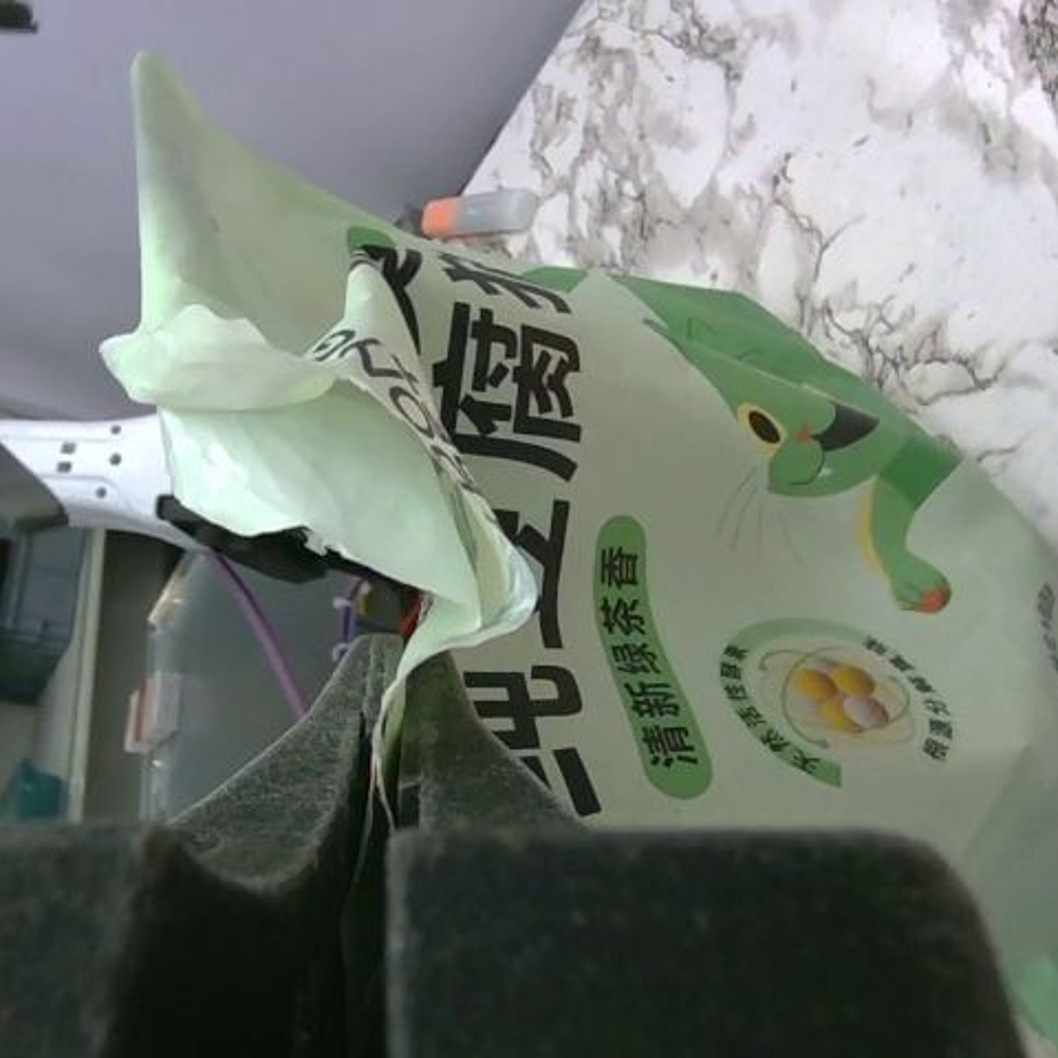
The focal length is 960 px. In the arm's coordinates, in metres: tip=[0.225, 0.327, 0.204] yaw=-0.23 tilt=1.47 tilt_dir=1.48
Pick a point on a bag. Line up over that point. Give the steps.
Bag: pixel (759, 622)
Where the gripper would land: (1053, 816)
Offset right in the image ≈ 0.021 m (measured in the arm's xy plane; from this camera angle, the point appears left of the landing spot)
Offset up in the image ≈ 0.012 m
Image right, in the arm's axes = (cos(yaw), sin(yaw)) = (cos(-0.23), sin(-0.23)) = (0.974, -0.228)
Image up, in the arm's axes = (-sin(yaw), cos(yaw)) = (0.228, 0.974)
Move = offset right × image right + offset up × image up = 0.021 × (0.974, -0.228) + 0.012 × (0.228, 0.974) = (0.023, 0.007) m
Goal = tip + move = (0.225, 0.327) + (0.023, 0.007) = (0.248, 0.334) m
Length of the move = √(0.023² + 0.007²) = 0.024 m
Lined up before moving (within 0.02 m)? 0.024 ≥ 0.02, so no
